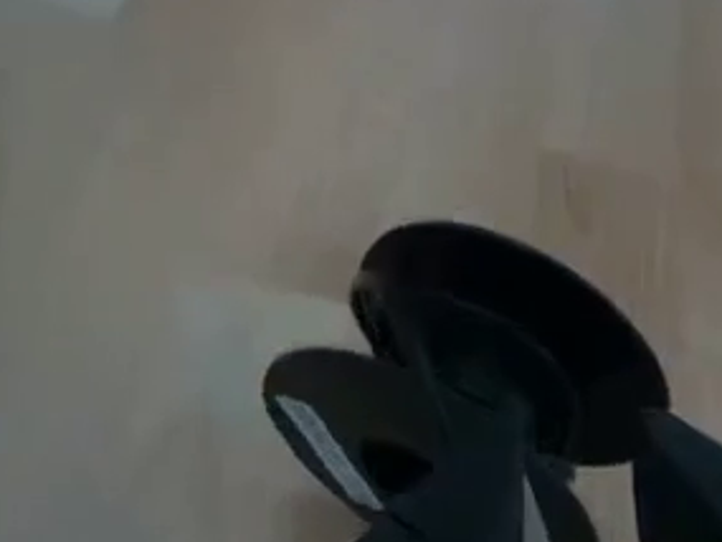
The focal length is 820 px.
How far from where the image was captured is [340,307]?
207 mm

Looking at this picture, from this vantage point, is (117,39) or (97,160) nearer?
(97,160)

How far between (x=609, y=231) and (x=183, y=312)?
116 millimetres

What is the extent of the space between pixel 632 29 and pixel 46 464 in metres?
0.224

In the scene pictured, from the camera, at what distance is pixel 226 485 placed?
180mm

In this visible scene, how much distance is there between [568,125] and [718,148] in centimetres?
5.0

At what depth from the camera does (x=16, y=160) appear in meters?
0.224

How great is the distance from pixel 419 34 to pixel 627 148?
0.247 ft

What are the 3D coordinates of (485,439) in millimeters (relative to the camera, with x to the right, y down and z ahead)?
(14, 19, 94)

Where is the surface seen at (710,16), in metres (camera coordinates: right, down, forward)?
(0.127, -0.093, 0.287)

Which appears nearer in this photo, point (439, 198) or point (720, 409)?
point (720, 409)

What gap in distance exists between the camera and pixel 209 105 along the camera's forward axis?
0.790 ft

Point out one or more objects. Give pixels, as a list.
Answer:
- disc (507,340)

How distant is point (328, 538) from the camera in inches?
6.86

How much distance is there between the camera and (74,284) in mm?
205

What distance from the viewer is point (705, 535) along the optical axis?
72 millimetres

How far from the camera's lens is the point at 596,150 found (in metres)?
0.244

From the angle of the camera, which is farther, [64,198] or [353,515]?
[64,198]
